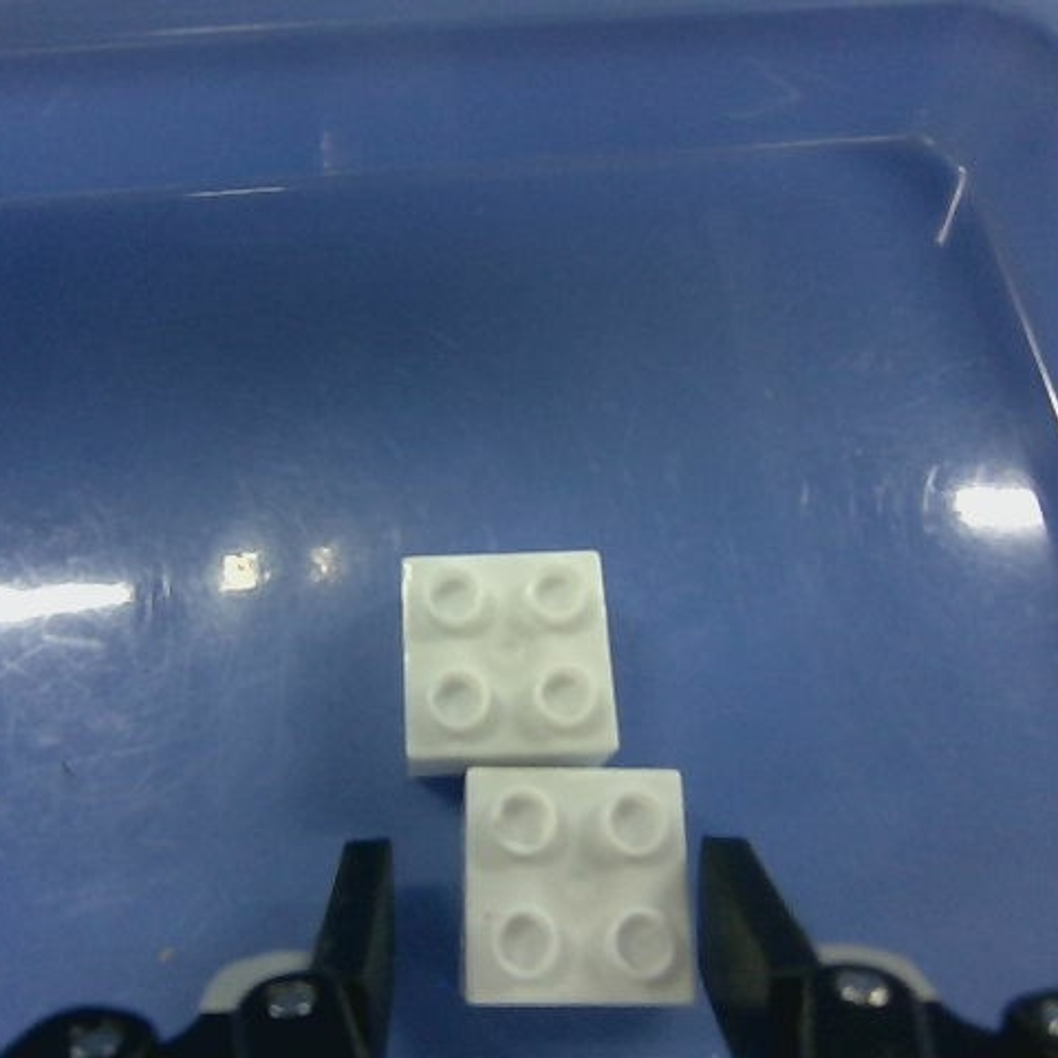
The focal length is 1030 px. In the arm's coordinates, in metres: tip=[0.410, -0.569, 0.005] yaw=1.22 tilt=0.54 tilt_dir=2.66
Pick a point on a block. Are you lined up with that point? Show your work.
Block: pixel (576, 849)
Where the gripper would land: (545, 898)
Error right in the image ≈ 0.001 m
Error up in the image ≈ 0.005 m
Image right, in the arm's axes = (cos(yaw), sin(yaw)) = (cos(1.22), sin(1.22)) = (0.344, 0.939)
Image up, in the arm's axes = (-sin(yaw), cos(yaw)) = (-0.939, 0.344)
Move = error right × image right + error up × image up = 0.001 × (0.344, 0.939) + 0.005 × (-0.939, 0.344) = (-0.004, 0.003) m
New position = tip + move = (0.410, -0.569) + (-0.004, 0.003) = (0.406, -0.566) m
Distance to move = √((-0.004)² + 0.003²) = 0.005 m
Lined up (within 0.02 m)? 0.005 < 0.02, so yes
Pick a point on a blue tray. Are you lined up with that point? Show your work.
Blue tray: pixel (765, 303)
Where the gripper would land: (545, 898)
Error right in the image ≈ 0.050 m
Error up in the image ≈ 0.112 m
Image right, in the arm's axes = (cos(yaw), sin(yaw)) = (cos(1.22), sin(1.22)) = (0.344, 0.939)
Image up, in the arm's axes = (-sin(yaw), cos(yaw)) = (-0.939, 0.344)
Move = error right × image right + error up × image up = 0.050 × (0.344, 0.939) + 0.112 × (-0.939, 0.344) = (-0.088, 0.085) m
New position = tip + move = (0.410, -0.569) + (-0.088, 0.085) = (0.322, -0.484) m
Distance to move = √((-0.088)² + 0.085²) = 0.122 m
Lined up (within 0.02 m)? 0.122 ≥ 0.02, so no
